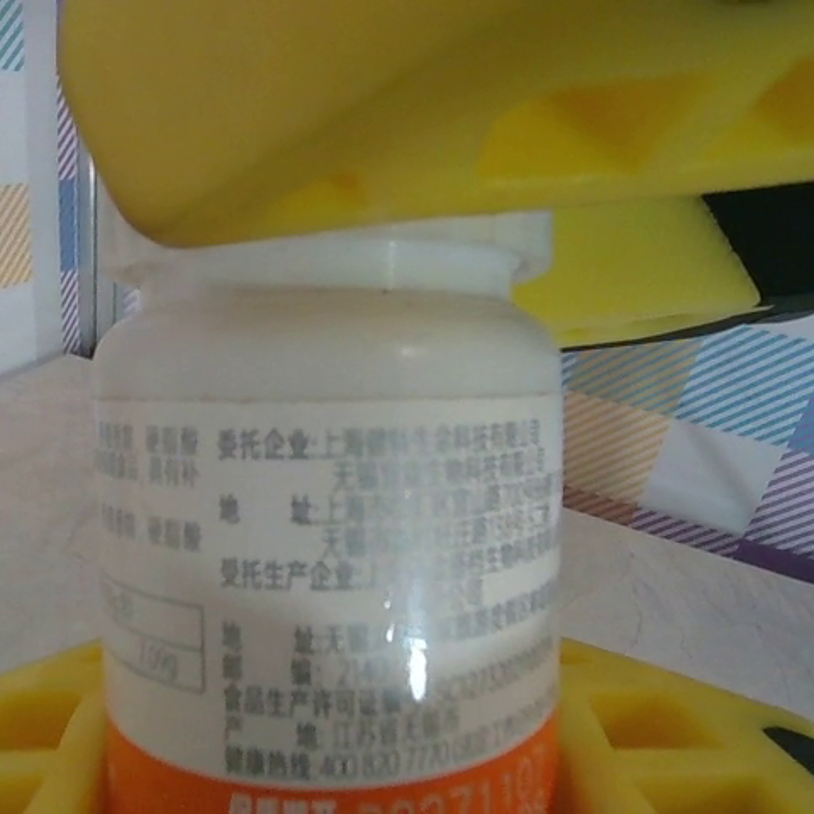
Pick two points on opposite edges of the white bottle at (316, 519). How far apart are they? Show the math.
Real size ~ 4.1 cm
Endpoints: (101, 523), (561, 515)
Size in pixels = sqrt((561 - 101)**2 + (523 - 515)**2) = 460 px
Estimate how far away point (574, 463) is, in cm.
59.9
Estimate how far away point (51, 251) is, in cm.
63.3
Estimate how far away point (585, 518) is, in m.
0.535
